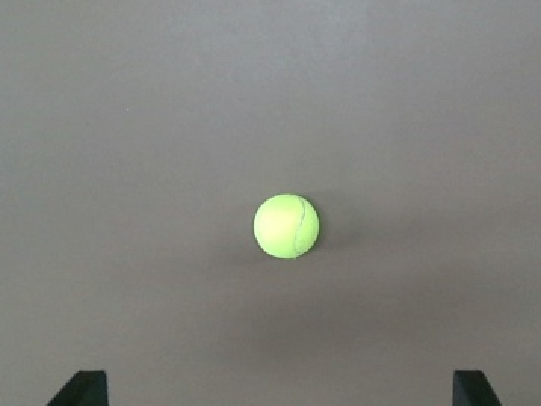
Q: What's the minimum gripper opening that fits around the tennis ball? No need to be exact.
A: ~6 cm
